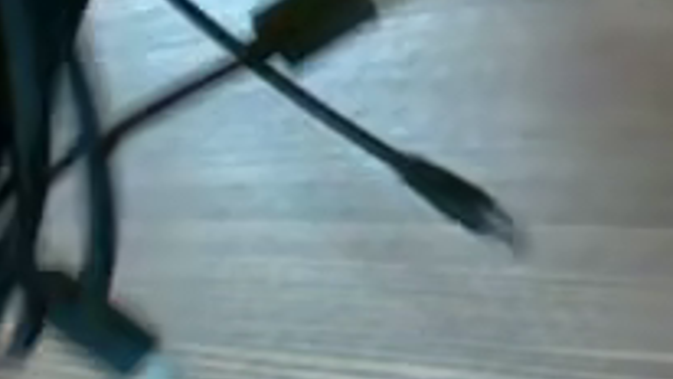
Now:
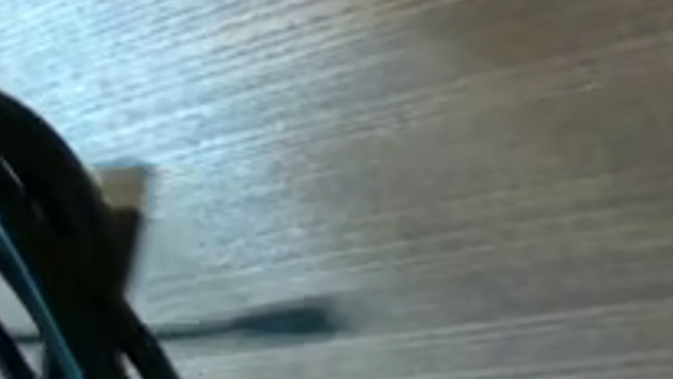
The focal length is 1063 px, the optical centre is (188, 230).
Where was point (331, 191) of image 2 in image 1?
[461, 85]
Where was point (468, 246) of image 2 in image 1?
[577, 155]
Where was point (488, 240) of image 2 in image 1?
[596, 152]
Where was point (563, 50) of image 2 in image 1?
out of view
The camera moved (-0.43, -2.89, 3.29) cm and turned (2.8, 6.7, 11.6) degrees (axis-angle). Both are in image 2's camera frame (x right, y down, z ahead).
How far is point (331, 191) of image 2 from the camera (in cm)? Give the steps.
Same point in image 1: (461, 85)
Lens distortion: small
Corrected for the turn = (461, 85) rotated by (-2.8, -6.7, -11.6) degrees = (303, 102)
Parallax in y = 102 - 191 = -89 px
Pixels from centre = 102 - 230 = -128 px
Depth = (focal length × move down - pixels from centre × move ahead) / parallax = (1063 × (-2.89) - (-128) × 3.29) / (-89) = (-3072.07 - (-421.12)) / (-89) = -2650.95 / (-89) = 29.8 cm
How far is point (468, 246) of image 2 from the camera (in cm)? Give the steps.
Same point in image 1: (577, 155)
Lens distortion: small
Corrected for the turn = (577, 155) rotated by (-2.8, -6.7, -11.6) degrees = (424, 147)
Parallax in y = 147 - 246 = -99 px
Pixels from centre = 147 - 230 = -83 px
Depth = (focal length × move down - pixels from centre × move ahead) / parallax = (1063 × (-2.89) - (-83) × 3.29) / (-99) = (-3072.07 - (-273.07)) / (-99) = -2799 / (-99) = 28.3 cm
